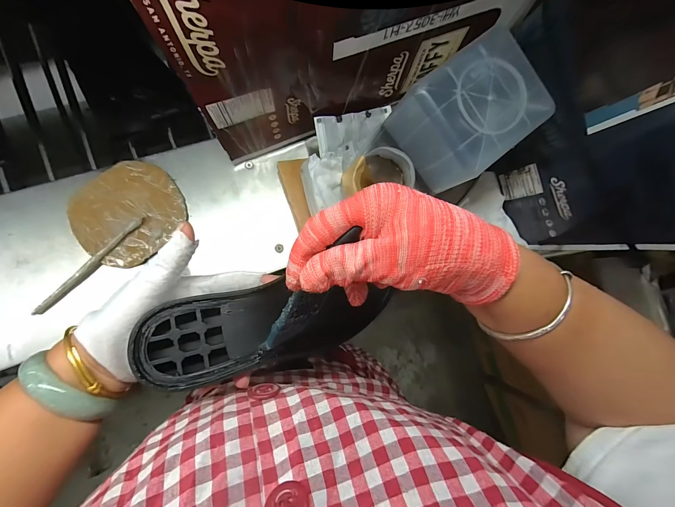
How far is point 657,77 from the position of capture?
0.272m

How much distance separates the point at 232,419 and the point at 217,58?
1.079ft

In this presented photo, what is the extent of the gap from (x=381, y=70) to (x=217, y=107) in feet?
0.755

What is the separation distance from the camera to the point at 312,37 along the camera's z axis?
307 millimetres

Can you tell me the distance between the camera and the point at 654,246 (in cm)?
32.5

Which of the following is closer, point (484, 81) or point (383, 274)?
point (383, 274)

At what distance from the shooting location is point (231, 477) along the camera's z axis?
0.163 meters

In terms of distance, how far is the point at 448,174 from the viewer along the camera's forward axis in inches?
15.23

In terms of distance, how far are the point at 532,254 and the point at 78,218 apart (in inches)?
22.35

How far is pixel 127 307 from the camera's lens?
199 millimetres

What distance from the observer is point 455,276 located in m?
0.163

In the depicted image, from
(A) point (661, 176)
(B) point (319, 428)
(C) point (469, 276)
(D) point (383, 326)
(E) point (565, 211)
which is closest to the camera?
(C) point (469, 276)

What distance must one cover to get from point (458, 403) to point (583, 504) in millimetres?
1382

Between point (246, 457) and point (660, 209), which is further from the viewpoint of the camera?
point (660, 209)

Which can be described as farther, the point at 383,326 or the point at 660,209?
the point at 383,326

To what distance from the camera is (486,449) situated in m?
0.206

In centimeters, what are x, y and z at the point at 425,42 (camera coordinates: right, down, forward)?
(11.9, -28.3, 39.0)

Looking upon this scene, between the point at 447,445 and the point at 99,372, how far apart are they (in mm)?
242

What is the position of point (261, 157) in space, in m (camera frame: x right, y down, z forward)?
(-0.127, -0.161, 0.486)

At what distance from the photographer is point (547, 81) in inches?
15.02

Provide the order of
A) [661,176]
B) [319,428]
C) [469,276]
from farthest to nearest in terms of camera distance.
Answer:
1. [661,176]
2. [319,428]
3. [469,276]

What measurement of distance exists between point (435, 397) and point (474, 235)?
1.497 m

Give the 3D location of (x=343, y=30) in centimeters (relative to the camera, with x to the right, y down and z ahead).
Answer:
(0.6, -24.2, 31.5)
